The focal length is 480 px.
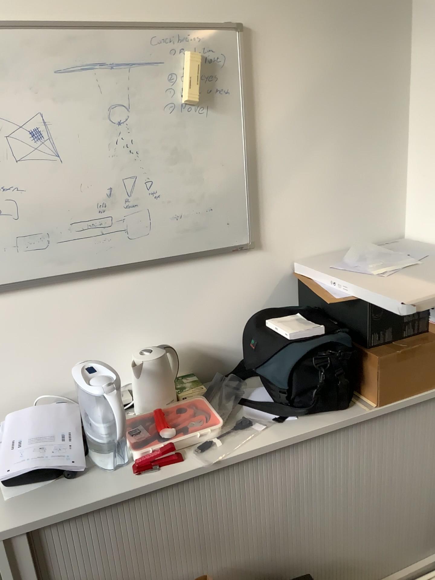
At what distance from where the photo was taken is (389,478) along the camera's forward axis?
1.63 meters

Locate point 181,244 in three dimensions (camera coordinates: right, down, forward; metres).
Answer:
(-0.12, -0.13, 1.58)

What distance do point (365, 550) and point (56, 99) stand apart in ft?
5.76

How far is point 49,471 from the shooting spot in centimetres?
129

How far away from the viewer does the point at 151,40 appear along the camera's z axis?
54.5 inches

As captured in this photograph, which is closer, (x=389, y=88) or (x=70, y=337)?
(x=70, y=337)

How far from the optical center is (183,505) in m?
1.33

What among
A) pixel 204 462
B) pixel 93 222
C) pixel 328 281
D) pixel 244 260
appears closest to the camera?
pixel 204 462

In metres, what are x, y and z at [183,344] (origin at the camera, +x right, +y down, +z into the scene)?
(-0.12, 0.21, 1.69)

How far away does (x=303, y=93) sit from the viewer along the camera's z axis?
1.63 meters

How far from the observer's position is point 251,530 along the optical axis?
1.44 meters

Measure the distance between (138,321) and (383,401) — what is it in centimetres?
82

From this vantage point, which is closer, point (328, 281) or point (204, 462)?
point (204, 462)

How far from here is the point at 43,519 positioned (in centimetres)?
115

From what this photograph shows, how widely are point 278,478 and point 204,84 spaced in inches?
47.6

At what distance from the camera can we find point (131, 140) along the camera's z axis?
143cm

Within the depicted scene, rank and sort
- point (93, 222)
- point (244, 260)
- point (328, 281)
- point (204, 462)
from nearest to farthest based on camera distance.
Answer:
point (204, 462)
point (93, 222)
point (328, 281)
point (244, 260)

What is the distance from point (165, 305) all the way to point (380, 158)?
0.99 m

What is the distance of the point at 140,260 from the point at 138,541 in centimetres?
80

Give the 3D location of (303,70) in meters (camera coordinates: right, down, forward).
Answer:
(0.29, -0.71, 1.61)

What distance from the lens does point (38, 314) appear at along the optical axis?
1.46 meters

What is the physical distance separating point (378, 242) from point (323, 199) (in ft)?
1.02
